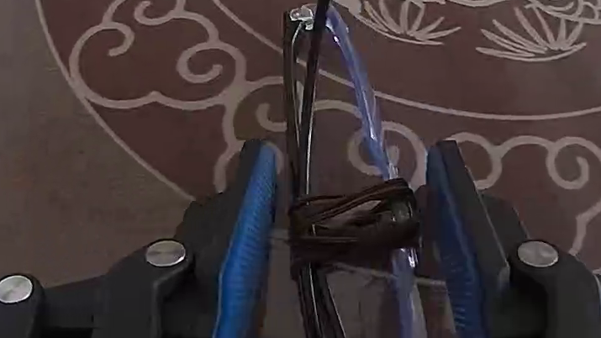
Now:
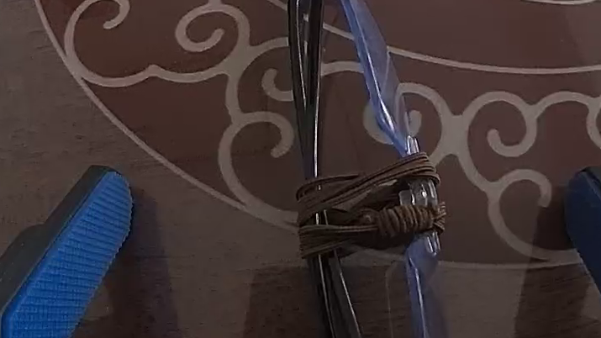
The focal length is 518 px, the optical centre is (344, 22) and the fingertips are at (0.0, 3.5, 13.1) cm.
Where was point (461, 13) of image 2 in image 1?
[435, 65]
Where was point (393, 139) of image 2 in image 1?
[378, 169]
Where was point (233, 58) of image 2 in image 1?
[230, 91]
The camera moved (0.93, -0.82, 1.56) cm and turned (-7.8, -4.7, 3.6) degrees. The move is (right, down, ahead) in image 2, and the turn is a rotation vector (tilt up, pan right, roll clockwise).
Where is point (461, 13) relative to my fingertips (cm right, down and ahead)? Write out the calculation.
In image 1: (435, 65)
Lens distortion: small
With the camera's turn undone = (435, 65) rotated by (7.8, 4.7, -3.6) degrees = (480, -13)
Parallax in y = -13 − 13 = -26 px
Pixels from centre = -13 − 22 = -35 px
Depth = (focal length × move down − pixels from centre × move ahead) / parallax = (518 × (-0.82) − (-35) × 1.56) / (-26) = (-424.76 − (-54.6)) / (-26) = -370.16 / (-26) = 14.2 cm
Right of the camera = (x − centre x) × depth / focal length = (461 − 344) × 14.2 / 518 = 3.2 cm
Down from the camera = (y − centre y) × depth / focal length = (13 − 22) × 14.2 / 518 = -0.2 cm
Offset = (right, down, depth) − fingertips = (3.2, -0.2, 14.2) − (0.0, 3.5, 13.1) = (3.2, -3.7, 1.1) cm
Between the fingers? no
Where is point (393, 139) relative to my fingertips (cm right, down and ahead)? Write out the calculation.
In image 1: (378, 169)
Lens distortion: small
With the camera's turn undone = (378, 169) rotated by (7.8, 4.7, -3.6) degrees = (426, 93)
Parallax in y = 93 − 139 = -46 px
Pixels from centre = 93 − 22 = 71 px
Depth = (focal length × move down − pixels from centre × move ahead) / parallax = (518 × (-0.82) − 71 × 1.56) / (-46) = (-424.76 − 110.76) / (-46) = -535.52 / (-46) = 11.6 cm
Right of the camera = (x − centre x) × depth / focal length = (393 − 344) × 11.6 / 518 = 1.1 cm
Down from the camera = (y − centre y) × depth / focal length = (139 − 22) × 11.6 / 518 = 2.6 cm
Offset = (right, down, depth) − fingertips = (1.1, 2.6, 11.6) − (0.0, 3.5, 13.1) = (1.1, -0.9, -1.5) cm
Between the fingers? maybe
